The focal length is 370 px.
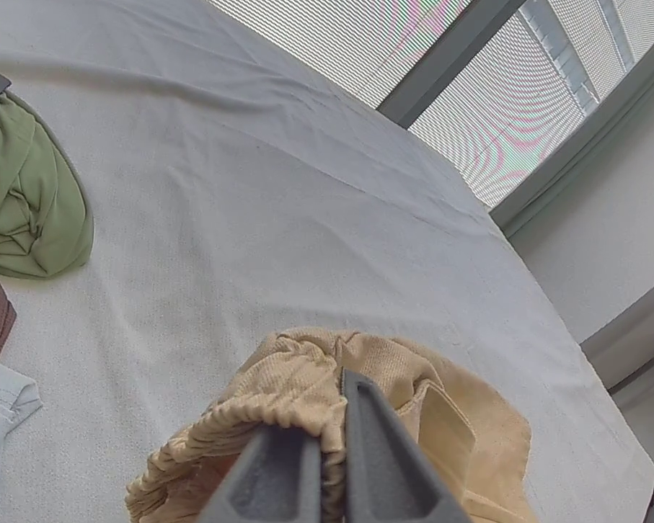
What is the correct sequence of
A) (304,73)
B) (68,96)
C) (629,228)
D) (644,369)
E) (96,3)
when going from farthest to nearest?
(644,369)
(629,228)
(304,73)
(96,3)
(68,96)

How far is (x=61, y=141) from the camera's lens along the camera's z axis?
0.907 ft

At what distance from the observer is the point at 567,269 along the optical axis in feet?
5.970

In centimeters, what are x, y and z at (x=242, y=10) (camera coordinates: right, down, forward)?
(-27.4, -78.7, 99.2)

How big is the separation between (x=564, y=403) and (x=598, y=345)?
1.716 meters

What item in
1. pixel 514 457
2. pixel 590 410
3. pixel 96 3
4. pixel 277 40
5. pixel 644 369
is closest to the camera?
pixel 514 457

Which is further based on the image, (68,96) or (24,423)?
(68,96)

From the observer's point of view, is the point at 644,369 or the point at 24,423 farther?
the point at 644,369

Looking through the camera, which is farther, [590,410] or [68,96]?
[590,410]

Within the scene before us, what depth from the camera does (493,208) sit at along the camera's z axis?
6.511 ft

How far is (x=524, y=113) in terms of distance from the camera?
5.214 ft

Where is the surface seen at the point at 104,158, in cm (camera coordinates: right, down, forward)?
(-20.9, -8.9, 30.7)

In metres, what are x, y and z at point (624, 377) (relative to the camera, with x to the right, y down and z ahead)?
(1.828, 0.808, 1.954)

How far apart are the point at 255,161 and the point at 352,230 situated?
173 millimetres

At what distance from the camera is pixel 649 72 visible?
54.69 inches

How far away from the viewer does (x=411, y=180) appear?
954mm

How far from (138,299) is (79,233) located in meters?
0.063

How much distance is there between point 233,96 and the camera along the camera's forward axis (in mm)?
556

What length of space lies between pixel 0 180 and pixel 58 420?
0.152 m

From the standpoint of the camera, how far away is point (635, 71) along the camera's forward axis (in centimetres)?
143.4

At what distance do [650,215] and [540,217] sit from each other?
0.605 meters

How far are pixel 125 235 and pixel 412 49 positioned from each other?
4.591 feet

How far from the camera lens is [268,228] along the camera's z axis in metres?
0.418
